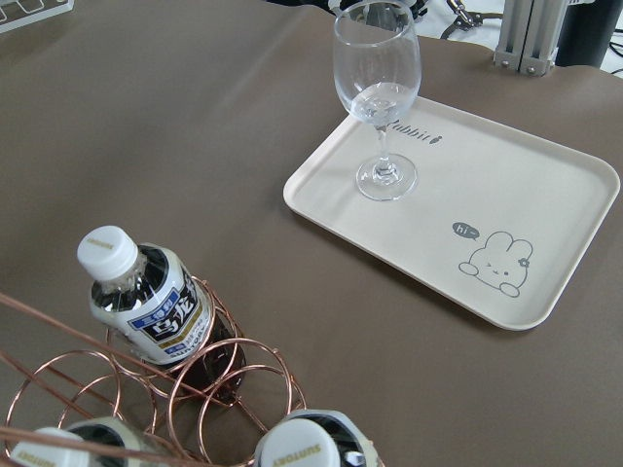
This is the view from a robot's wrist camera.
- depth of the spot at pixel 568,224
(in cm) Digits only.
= 44.6
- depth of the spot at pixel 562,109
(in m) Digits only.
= 0.526
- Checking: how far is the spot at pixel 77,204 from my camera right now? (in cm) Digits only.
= 60.0
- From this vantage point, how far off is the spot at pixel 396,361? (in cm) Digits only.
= 40.8
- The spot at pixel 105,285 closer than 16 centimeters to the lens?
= no
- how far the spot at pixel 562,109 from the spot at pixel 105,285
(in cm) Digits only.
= 51.9
